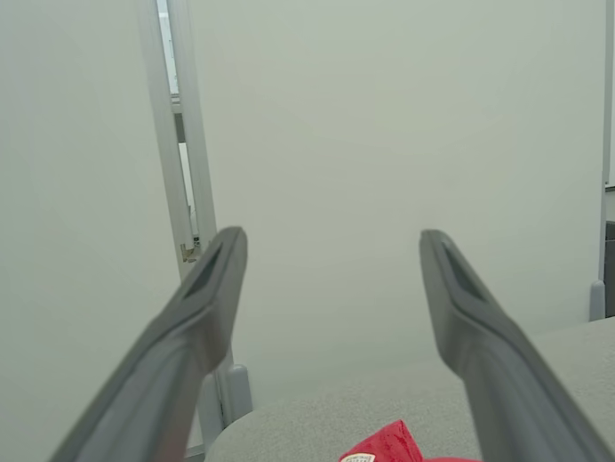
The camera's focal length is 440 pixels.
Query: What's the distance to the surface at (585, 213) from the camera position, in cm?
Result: It's 108.0 cm away.
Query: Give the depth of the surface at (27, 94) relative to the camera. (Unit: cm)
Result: Its depth is about 71.6 cm.
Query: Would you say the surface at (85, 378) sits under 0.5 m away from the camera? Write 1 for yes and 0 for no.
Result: 0
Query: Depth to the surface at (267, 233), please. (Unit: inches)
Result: 34.4 in from the camera.
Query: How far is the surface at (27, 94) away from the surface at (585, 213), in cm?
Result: Roughly 124.1 cm in a straight line.
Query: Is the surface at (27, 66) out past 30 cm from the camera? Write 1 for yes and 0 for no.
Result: 1
